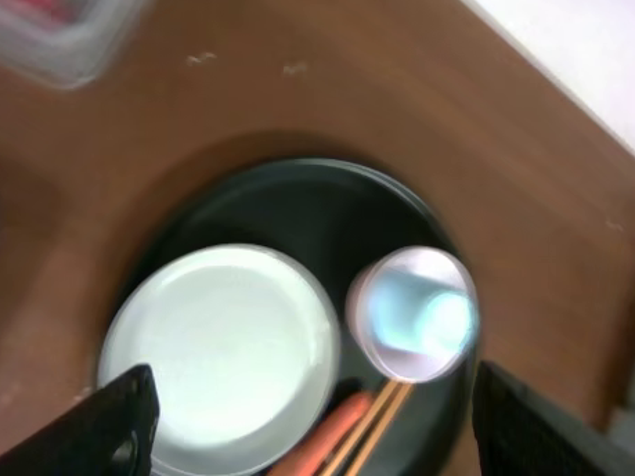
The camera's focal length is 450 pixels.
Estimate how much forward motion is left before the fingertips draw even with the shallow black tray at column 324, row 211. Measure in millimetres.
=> About 308 millimetres.
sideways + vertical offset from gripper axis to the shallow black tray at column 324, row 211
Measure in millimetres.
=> Right: 5 millimetres and down: 95 millimetres.
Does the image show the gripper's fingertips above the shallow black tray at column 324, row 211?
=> No.
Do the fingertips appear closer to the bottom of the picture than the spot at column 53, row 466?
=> No.
